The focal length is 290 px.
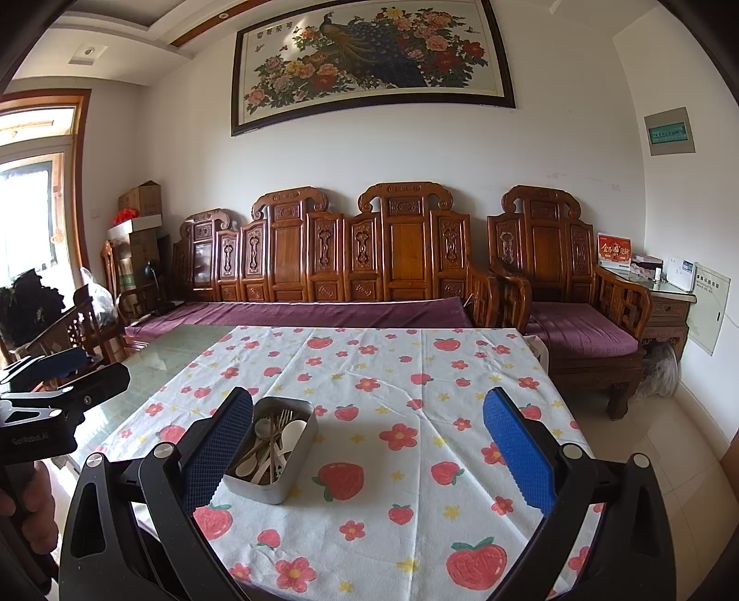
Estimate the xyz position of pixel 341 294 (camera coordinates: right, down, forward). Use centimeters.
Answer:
(-15.1, -9.8, 159.1)

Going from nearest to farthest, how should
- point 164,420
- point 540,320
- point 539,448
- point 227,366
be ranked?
point 539,448, point 164,420, point 227,366, point 540,320

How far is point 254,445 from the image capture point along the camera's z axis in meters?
0.451

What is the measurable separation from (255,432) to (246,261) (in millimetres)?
1443

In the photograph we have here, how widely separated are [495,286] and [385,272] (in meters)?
0.714

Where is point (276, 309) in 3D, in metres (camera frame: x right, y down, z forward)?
(-0.498, -0.012, 1.495)

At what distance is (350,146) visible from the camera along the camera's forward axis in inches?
56.66

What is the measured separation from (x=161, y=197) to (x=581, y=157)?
3.046 metres

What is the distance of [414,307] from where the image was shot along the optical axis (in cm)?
138.9

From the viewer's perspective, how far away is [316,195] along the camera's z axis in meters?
1.531

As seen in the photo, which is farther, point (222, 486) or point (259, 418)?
point (259, 418)

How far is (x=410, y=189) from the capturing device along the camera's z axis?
1.430 metres

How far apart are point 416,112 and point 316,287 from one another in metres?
1.179

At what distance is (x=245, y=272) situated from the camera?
169.5 cm

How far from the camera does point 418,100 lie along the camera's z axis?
125.9 cm

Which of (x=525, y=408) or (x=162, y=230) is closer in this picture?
(x=525, y=408)

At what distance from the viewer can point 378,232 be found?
151.1 cm
